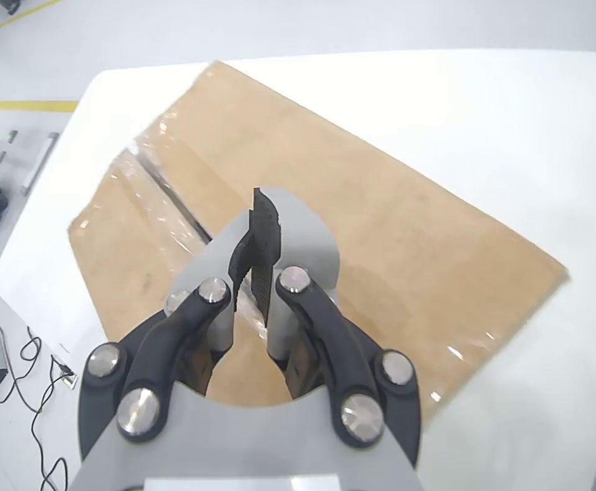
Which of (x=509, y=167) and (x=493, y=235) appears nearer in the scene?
(x=493, y=235)

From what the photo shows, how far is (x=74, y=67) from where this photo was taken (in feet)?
6.188

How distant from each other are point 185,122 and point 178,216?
97 millimetres

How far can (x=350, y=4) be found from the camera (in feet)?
3.915

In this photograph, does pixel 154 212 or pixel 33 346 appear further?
pixel 33 346

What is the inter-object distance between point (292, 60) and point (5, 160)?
8.820 ft

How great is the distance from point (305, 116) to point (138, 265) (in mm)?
175

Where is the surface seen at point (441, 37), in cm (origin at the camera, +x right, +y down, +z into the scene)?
(51.7, -74.0, 103.0)

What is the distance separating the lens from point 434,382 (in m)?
0.151

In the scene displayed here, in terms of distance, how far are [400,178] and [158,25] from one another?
7.302 ft

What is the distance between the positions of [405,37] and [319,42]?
0.345 m

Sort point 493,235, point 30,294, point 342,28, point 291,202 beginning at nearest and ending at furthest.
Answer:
point 291,202, point 493,235, point 30,294, point 342,28

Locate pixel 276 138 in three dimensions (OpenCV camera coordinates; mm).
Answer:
(-18, -80, 217)

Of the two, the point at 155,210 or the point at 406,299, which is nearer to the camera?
the point at 406,299

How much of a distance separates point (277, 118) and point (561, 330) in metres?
0.299

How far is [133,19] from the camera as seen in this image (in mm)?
1774

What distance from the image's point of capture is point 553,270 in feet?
0.491

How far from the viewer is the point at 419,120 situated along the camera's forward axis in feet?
1.170

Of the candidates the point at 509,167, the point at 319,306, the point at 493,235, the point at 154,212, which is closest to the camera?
the point at 319,306

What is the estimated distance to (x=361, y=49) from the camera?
3.681ft

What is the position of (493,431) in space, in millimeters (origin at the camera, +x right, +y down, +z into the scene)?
(164, 157, 274)

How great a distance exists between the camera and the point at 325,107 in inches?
15.86

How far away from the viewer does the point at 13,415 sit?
1236mm
